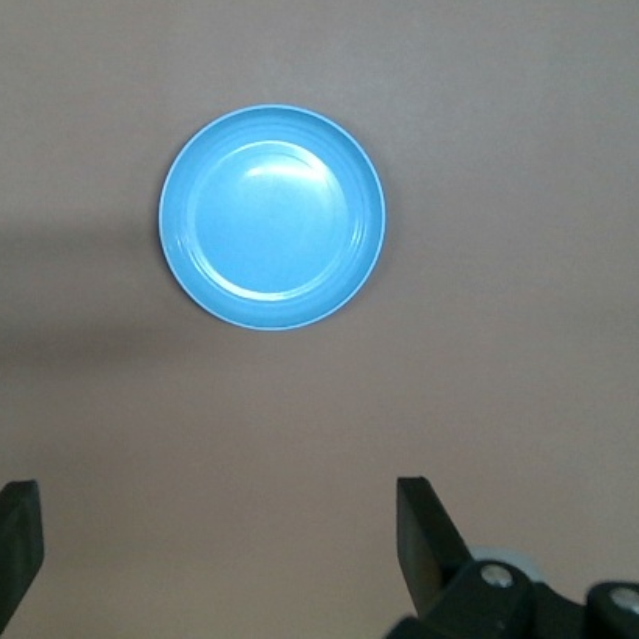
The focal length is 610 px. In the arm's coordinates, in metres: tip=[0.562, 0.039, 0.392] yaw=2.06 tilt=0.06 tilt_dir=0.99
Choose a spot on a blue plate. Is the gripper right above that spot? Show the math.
Blue plate: pixel (273, 203)
Spot straight below the gripper: (232, 262)
Error right in the image: about 0.038 m
Error up in the image: about 0.054 m
Image right, in the arm's axes = (cos(yaw), sin(yaw)) = (cos(2.06), sin(2.06)) = (-0.470, 0.883)
Image up, in the arm's axes = (-sin(yaw), cos(yaw)) = (-0.883, -0.470)
Move = error right * image right + error up * image up = 0.038 * (-0.470, 0.883) + 0.054 * (-0.883, -0.470) = (-0.066, 0.008) m
Goal = tip + move = (0.562, 0.039) + (-0.066, 0.008) = (0.496, 0.047) m
Length of the move = sqrt((-0.066)^2 + 0.008^2) = 0.066 m
Lined up (within 0.02 m)? 0.066 >= 0.02, so no
